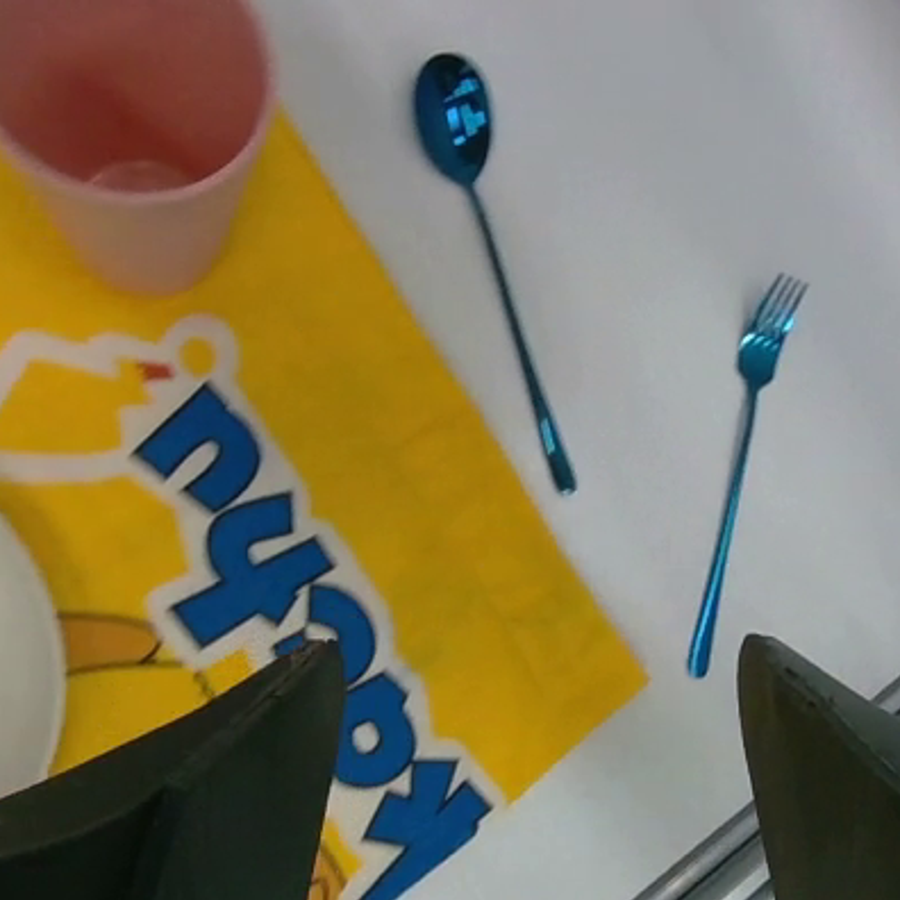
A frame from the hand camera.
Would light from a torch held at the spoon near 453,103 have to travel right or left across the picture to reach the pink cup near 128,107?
left
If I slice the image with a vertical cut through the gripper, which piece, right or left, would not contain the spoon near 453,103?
right
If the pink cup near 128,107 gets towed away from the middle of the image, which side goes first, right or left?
left
